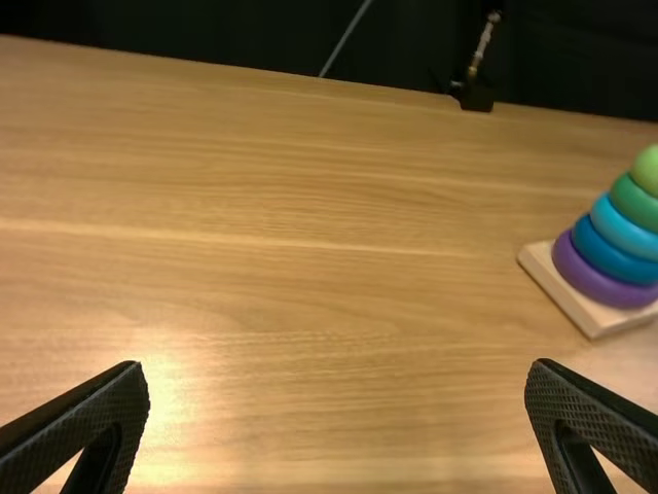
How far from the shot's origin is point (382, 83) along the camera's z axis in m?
0.646

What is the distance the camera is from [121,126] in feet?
1.315

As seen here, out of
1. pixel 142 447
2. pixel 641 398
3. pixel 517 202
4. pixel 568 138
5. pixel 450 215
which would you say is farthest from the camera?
pixel 568 138

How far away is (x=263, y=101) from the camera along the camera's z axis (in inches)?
19.40

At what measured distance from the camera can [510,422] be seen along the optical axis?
0.229 meters

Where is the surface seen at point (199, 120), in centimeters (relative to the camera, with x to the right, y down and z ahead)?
(-14.2, -13.4, 43.1)

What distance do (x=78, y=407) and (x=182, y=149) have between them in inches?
14.00

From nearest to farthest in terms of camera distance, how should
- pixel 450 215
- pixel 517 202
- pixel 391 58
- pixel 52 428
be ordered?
pixel 52 428 → pixel 450 215 → pixel 517 202 → pixel 391 58

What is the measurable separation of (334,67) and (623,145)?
43.9 centimetres

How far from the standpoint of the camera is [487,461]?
8.29 inches

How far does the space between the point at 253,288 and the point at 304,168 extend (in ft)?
0.532

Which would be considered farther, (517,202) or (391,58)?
(391,58)

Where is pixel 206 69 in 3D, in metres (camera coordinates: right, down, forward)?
(-0.170, -0.236, 0.539)

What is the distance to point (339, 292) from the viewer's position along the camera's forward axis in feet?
0.929

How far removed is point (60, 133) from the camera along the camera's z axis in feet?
1.230

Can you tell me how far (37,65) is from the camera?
470 millimetres

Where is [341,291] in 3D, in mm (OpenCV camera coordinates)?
(7, 33, 284)

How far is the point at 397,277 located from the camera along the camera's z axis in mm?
303

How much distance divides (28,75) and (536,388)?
57.4 cm

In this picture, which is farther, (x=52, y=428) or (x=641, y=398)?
(x=641, y=398)

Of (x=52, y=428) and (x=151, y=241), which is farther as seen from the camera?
(x=151, y=241)

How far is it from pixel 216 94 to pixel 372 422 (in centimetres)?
42.1

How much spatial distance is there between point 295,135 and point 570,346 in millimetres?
325
